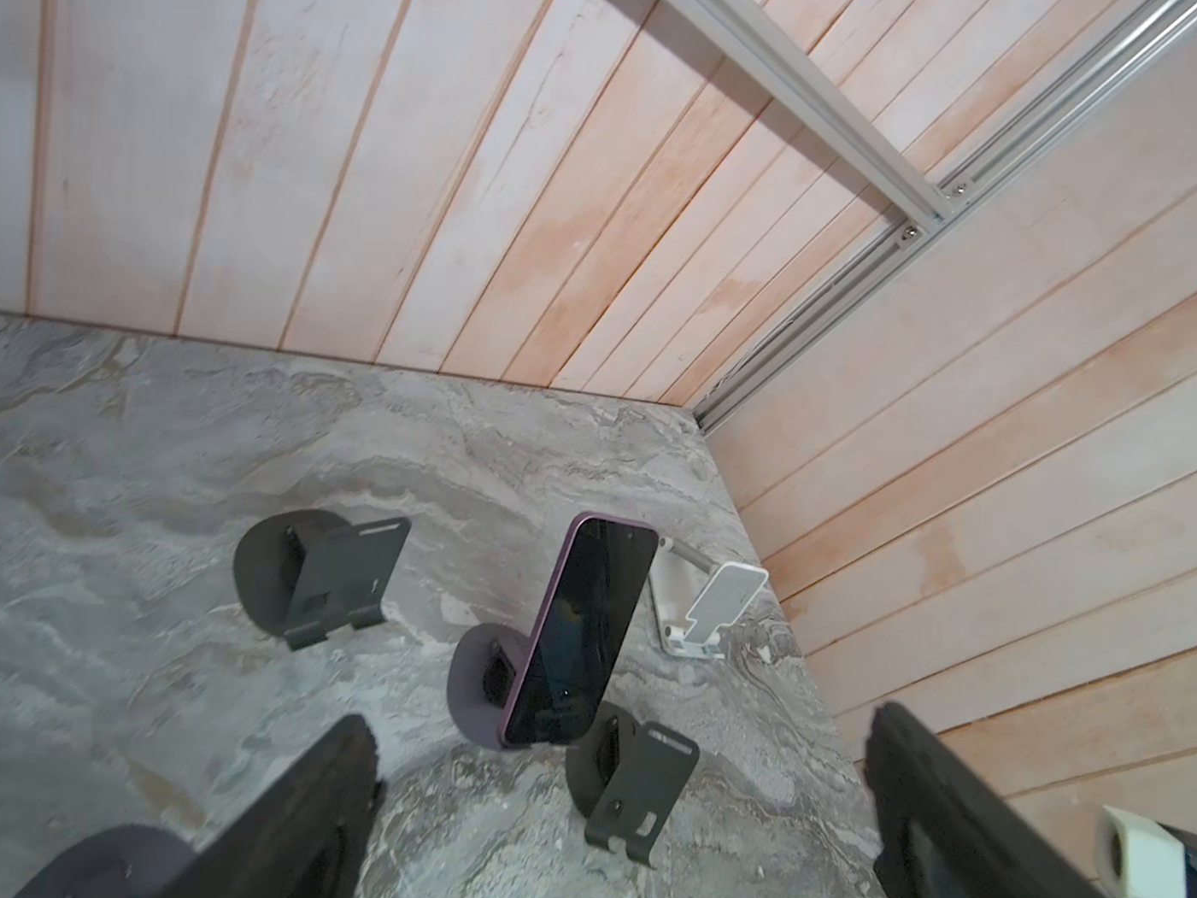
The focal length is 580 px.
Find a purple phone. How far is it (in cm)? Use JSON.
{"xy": [606, 557], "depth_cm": 36.6}
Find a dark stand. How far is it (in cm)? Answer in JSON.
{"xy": [315, 564], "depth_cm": 31.6}
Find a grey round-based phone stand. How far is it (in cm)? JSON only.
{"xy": [486, 660], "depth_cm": 42.8}
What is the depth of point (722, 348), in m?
0.763
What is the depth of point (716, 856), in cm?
46.0
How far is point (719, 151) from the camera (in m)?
0.505
